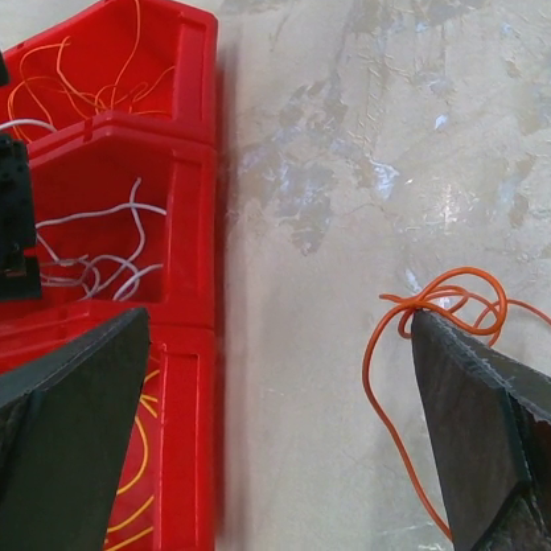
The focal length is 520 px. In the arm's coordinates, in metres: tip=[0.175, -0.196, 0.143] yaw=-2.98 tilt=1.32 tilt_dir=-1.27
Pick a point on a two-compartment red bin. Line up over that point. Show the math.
Two-compartment red bin: pixel (120, 75)
Spot straight below the gripper: (409, 389)
Error right in the image ≈ -0.205 m
Error up in the image ≈ 0.253 m
Image right, in the arm's axes = (cos(yaw), sin(yaw)) = (cos(-2.98), sin(-2.98)) = (-0.987, -0.161)
Image up, in the arm's axes = (-sin(yaw), cos(yaw)) = (0.161, -0.987)
Move = error right * image right + error up * image up = -0.205 * (-0.987, -0.161) + 0.253 * (0.161, -0.987) = (0.243, -0.217) m
Goal = tip + move = (0.175, -0.196) + (0.243, -0.217) = (0.418, -0.413) m
Length of the move = sqrt(0.243^2 + (-0.217)^2) = 0.326 m
Lined up to begin with (within 0.02 m)? 0.326 >= 0.02, so no
